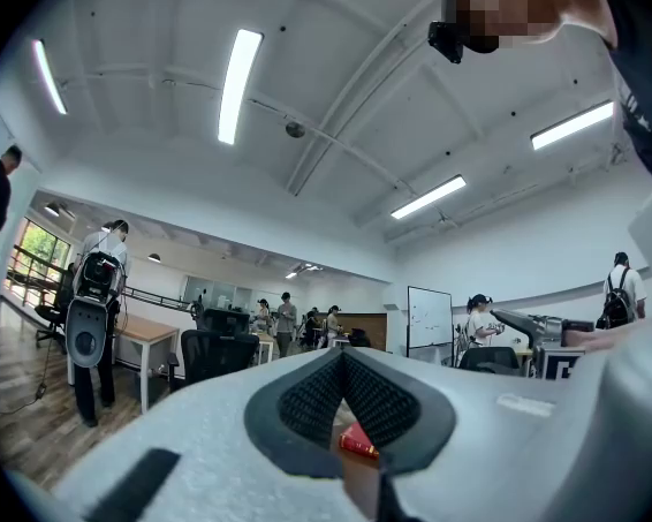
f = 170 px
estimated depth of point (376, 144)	84 inches.
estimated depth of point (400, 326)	141 inches.
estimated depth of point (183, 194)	90 inches.
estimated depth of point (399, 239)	153 inches.
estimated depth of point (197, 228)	91 inches.
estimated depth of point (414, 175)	97 inches.
